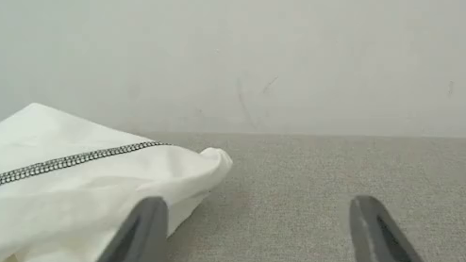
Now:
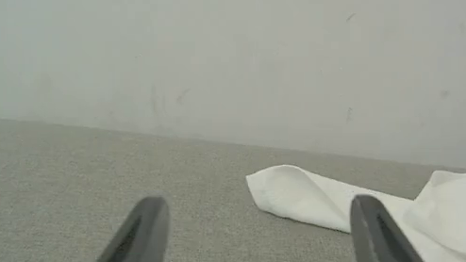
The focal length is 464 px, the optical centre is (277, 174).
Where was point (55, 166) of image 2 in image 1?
hidden
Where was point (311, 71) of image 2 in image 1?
[404, 44]
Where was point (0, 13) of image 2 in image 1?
[85, 28]
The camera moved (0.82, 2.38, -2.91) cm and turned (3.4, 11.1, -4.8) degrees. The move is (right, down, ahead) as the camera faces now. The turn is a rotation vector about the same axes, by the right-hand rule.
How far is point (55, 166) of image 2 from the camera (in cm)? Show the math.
In image 1: hidden, so can't triangulate
Depth by eye ≈ 39.5 cm
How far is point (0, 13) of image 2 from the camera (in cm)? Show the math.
In image 1: (85, 28)
Lens distortion: too large to triangulate
Depth by eye ≈ 56.7 cm
